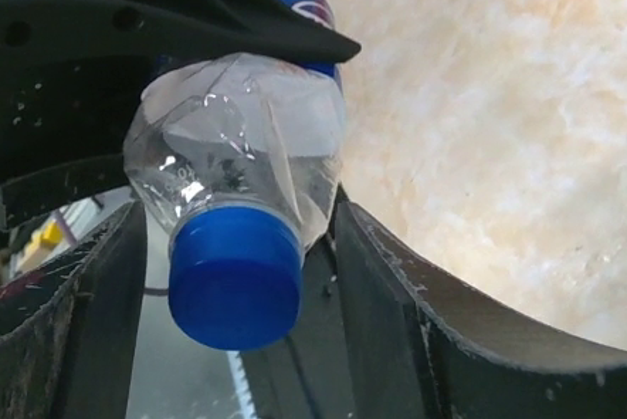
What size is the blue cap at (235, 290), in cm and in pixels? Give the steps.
True size ≈ 3.2 cm
Edge pixels: (235, 205), (235, 350)
Apparent size = 350 - 205 = 145 px
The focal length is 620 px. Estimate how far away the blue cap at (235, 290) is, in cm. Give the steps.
Depth = focal length · true size / apparent size = 620 · 3.2 / 145 = 13.7 cm
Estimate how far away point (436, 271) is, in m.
0.10
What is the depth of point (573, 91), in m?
0.38
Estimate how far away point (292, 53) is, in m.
0.20
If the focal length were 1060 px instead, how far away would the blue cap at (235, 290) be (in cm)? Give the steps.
Depth = focal length · true size / apparent size = 1060 · 3.2 / 145 = 23.4 cm
